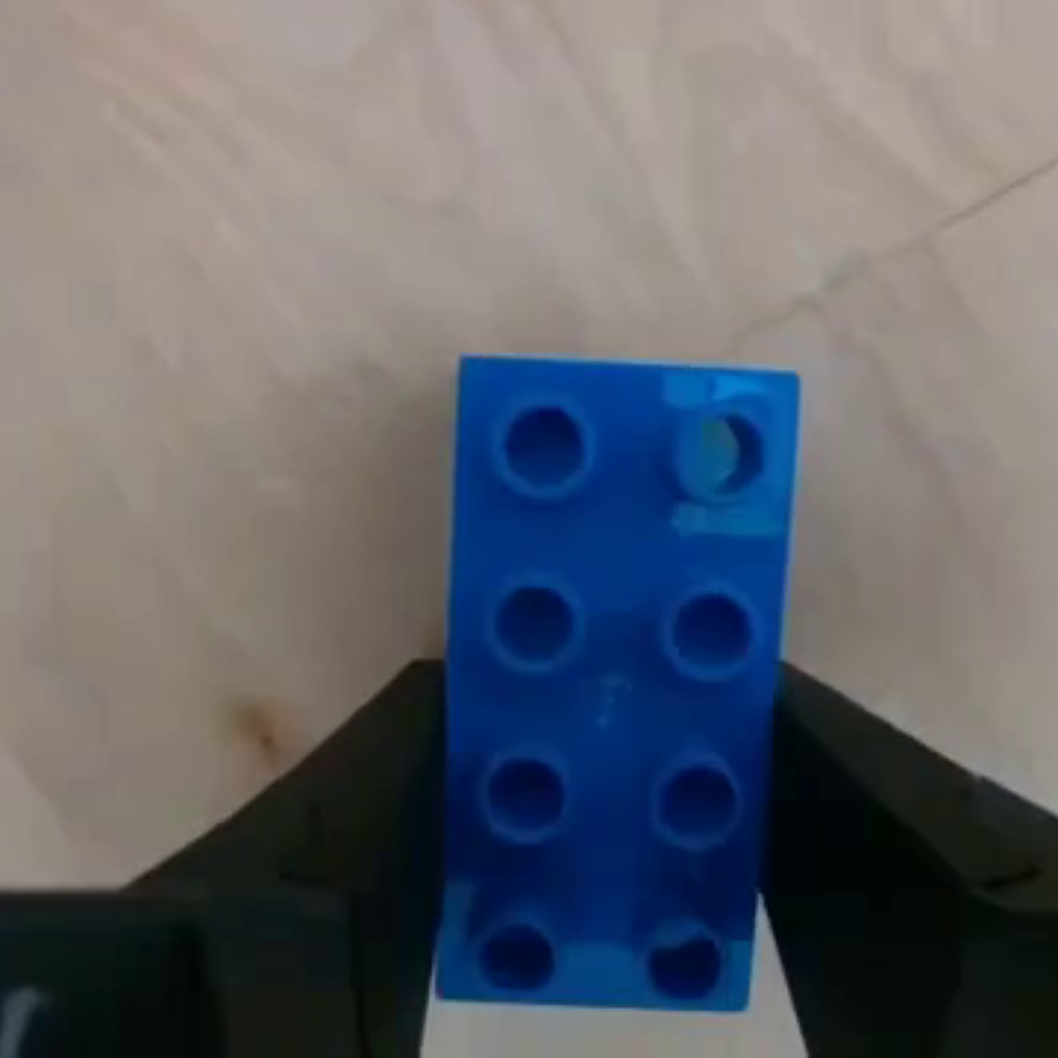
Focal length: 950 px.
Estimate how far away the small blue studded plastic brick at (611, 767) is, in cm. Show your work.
Real span ~ 6.1 cm
Endpoints: (600, 1002), (630, 365)
Apparent span = sqrt((630 - 600)**2 + (1002 - 365)**2) = 638 px
Distance from the camera = focal length * real span / apparent span = 950 * 6.1 / 638 = 9.1 cm
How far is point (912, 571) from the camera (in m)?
0.112
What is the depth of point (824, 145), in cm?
10.5
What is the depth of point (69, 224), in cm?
10.2
